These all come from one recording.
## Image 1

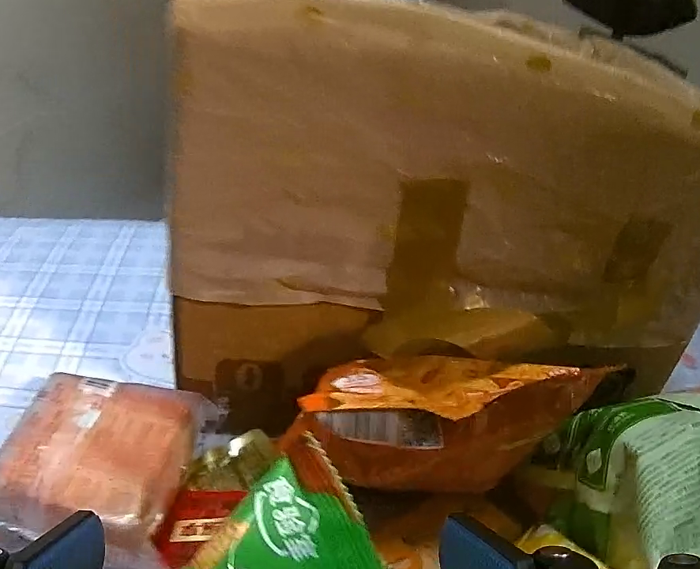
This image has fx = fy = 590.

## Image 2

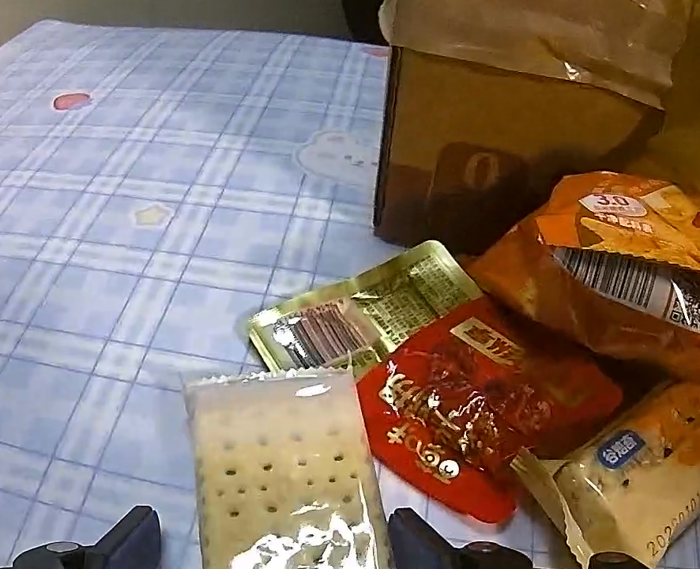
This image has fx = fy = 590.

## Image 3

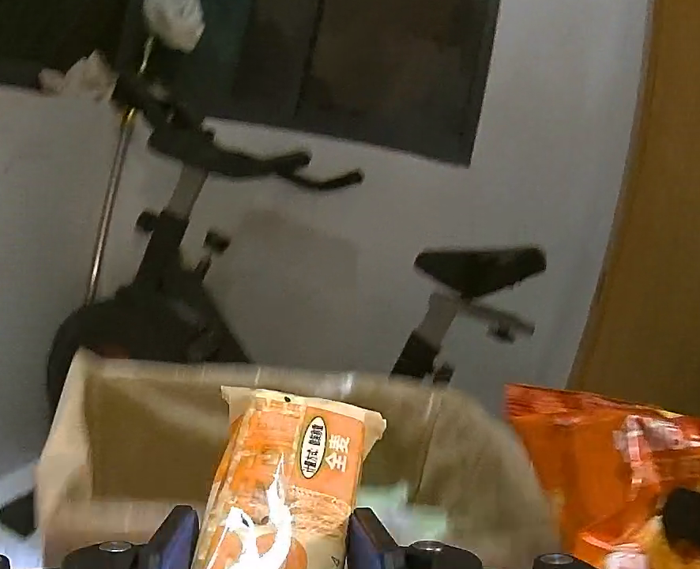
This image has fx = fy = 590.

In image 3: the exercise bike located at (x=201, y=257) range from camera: 1214 millimeters.
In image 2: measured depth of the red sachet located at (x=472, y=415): 174 millimeters.
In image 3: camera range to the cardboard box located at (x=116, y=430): 366 millimeters.
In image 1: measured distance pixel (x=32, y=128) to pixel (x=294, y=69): 1103 millimeters.
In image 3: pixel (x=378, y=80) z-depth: 1437 millimeters.
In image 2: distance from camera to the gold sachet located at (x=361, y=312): 209 millimeters.
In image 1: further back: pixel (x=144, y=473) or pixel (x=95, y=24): Pixel (x=95, y=24).
